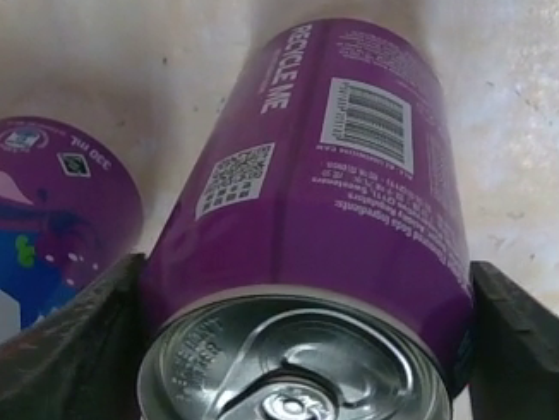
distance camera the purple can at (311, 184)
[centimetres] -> The depth is 11.5 centimetres.
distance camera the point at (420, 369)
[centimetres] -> The depth is 10.7 centimetres.
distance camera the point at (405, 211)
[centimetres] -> The depth is 11.7 centimetres.
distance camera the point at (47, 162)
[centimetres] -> The depth is 20.3 centimetres.
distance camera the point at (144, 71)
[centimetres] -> The depth is 21.1 centimetres.
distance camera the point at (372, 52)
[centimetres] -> The depth is 16.7 centimetres.
